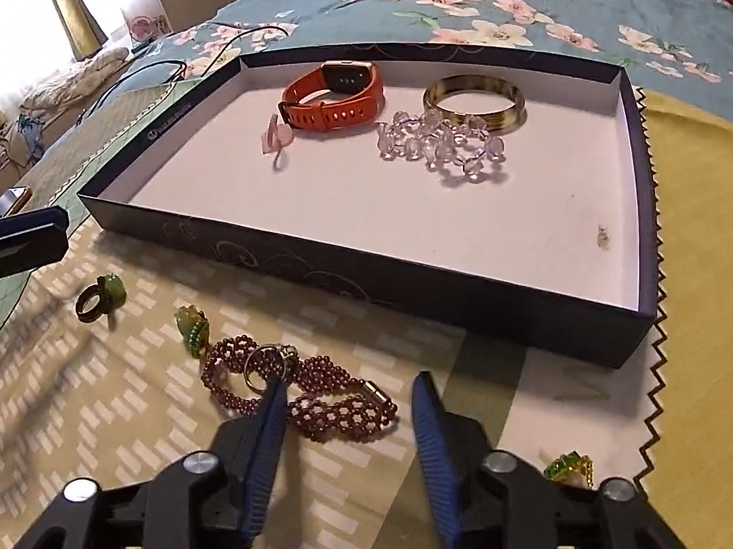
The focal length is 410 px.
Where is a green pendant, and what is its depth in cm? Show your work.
Pixel: (192, 324)
Edges: (185, 306), (205, 355)
Apparent span = √((205 - 185)² + (355 - 306)²) = 53 px
Actual span ≈ 2.2 cm
Distance from the camera = focal length × actual span / apparent span = 410 × 2.2 / 53 = 17.0 cm
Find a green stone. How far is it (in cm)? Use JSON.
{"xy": [99, 296], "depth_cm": 19.7}
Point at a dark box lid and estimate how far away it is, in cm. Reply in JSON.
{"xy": [365, 286], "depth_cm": 14.6}
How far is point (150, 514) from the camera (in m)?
0.061
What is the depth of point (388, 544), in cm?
10.1
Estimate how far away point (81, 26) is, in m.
1.679
